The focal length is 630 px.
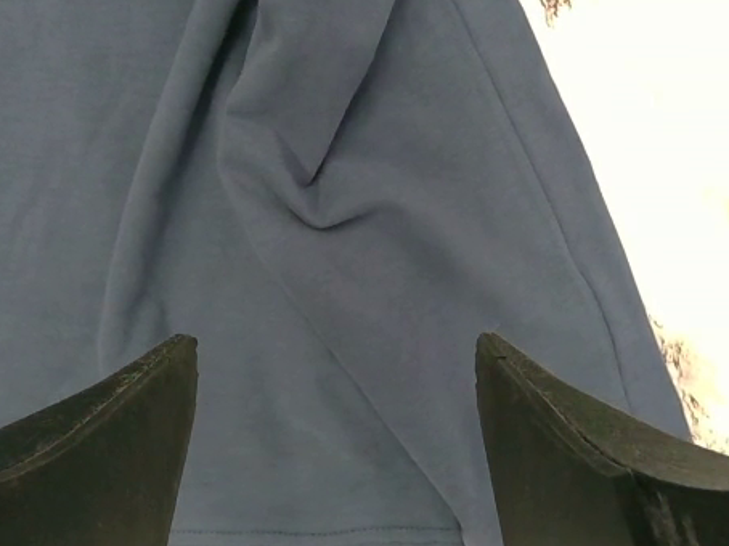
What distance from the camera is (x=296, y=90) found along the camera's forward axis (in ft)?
0.635

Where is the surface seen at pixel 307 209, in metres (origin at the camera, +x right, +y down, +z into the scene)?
(-0.019, -0.021, 0.210)

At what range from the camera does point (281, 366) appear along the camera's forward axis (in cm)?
23.9

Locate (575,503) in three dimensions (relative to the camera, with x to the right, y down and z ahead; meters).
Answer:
(0.027, 0.029, 0.080)

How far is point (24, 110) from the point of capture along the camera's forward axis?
230 millimetres

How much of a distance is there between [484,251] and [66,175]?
0.156 m

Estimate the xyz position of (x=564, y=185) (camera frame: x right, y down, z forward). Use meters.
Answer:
(0.072, -0.032, 0.227)

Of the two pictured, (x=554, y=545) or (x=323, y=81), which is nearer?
(x=554, y=545)

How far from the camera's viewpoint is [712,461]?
0.075 metres

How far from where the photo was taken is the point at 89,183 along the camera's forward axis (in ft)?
0.764

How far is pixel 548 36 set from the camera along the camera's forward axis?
227 mm

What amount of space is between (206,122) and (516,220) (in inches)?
4.54

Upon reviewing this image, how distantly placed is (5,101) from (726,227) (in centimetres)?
27.3

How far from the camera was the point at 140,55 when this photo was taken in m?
0.226

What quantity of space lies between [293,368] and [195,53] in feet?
0.384

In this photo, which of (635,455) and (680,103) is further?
(680,103)

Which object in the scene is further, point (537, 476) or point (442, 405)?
point (442, 405)

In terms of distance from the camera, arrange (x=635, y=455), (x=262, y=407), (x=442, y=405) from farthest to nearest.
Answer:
(x=262, y=407), (x=442, y=405), (x=635, y=455)

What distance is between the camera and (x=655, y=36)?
8.91 inches

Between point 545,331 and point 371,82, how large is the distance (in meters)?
0.109

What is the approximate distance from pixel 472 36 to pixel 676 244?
0.109 m

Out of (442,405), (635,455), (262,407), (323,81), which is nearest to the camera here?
(635,455)

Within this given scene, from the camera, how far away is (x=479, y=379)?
14.2cm
